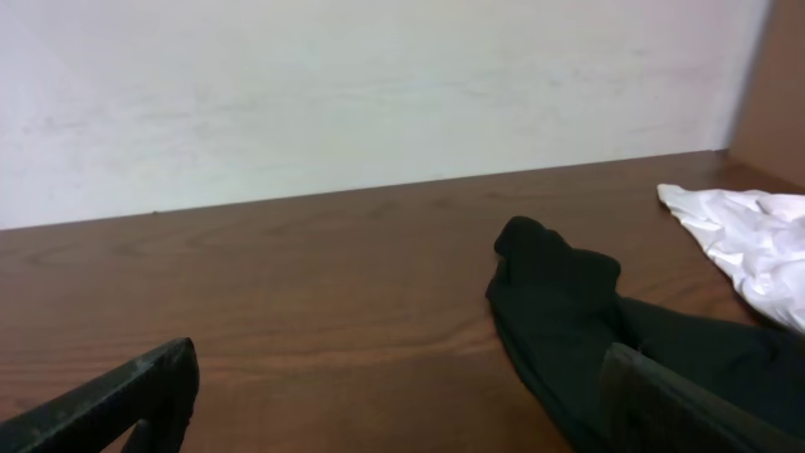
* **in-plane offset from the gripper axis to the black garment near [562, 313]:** Right: 0.123 m, down: 0.118 m
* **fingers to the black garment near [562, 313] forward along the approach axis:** 0.182 m
